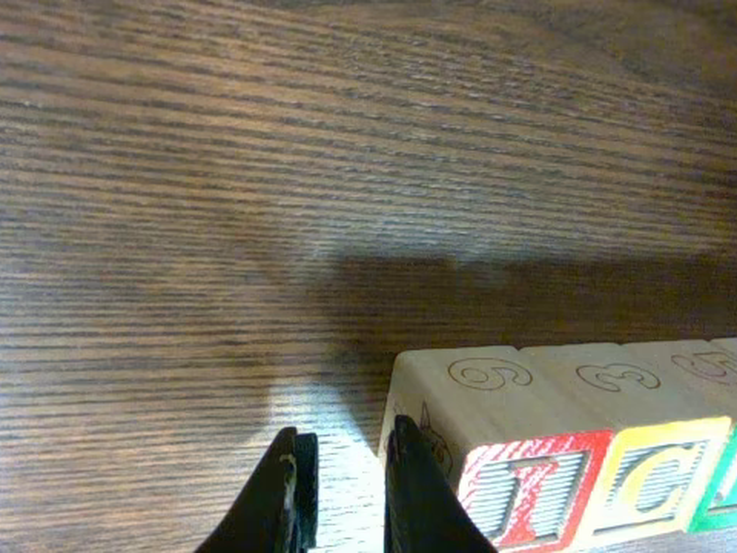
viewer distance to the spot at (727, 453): 4.2 inches
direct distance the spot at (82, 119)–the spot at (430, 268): 2.6 inches
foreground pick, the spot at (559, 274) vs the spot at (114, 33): The spot at (114, 33)
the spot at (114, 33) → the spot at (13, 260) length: 1.5 inches
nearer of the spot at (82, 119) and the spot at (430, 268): The spot at (82, 119)
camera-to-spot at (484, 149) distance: 3.8 inches
